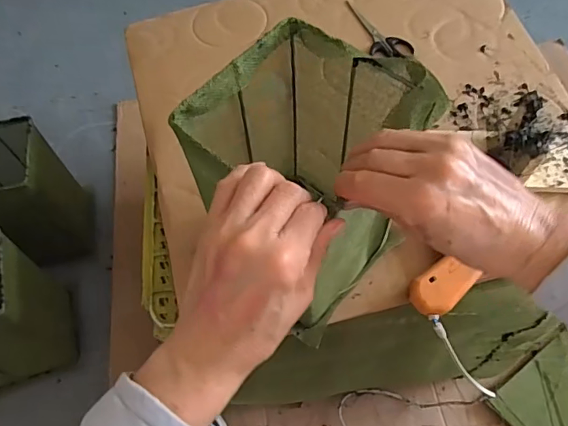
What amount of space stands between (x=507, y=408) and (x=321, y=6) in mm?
701

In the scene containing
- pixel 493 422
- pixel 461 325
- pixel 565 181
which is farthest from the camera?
pixel 493 422

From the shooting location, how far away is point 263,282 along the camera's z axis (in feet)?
0.812

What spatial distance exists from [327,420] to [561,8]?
118.4cm

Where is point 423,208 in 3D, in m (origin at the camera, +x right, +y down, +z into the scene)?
(0.077, -0.002, 0.262)

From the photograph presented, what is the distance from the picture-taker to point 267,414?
0.779m

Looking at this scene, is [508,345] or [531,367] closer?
[508,345]

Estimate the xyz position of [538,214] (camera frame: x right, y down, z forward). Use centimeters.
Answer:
(14.8, 0.1, 27.8)

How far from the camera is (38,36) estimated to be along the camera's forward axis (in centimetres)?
126.6

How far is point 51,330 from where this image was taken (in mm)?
818

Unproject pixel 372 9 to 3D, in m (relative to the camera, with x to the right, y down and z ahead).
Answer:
(0.138, -0.317, 0.742)

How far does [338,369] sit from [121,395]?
428 millimetres

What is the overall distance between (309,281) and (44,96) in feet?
3.630

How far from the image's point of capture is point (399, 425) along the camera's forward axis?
0.762 meters

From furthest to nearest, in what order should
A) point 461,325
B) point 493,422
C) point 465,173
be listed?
point 493,422 > point 461,325 > point 465,173

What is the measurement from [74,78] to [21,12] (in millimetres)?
306

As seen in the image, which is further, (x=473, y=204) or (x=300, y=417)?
(x=300, y=417)

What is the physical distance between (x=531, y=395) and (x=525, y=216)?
0.618 m

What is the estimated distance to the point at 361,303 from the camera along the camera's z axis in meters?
0.523

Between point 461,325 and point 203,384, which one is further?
point 461,325

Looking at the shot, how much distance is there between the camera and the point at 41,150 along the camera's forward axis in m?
0.799

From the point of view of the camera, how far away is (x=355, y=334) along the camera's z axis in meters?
0.596

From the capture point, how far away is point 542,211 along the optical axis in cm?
27.8
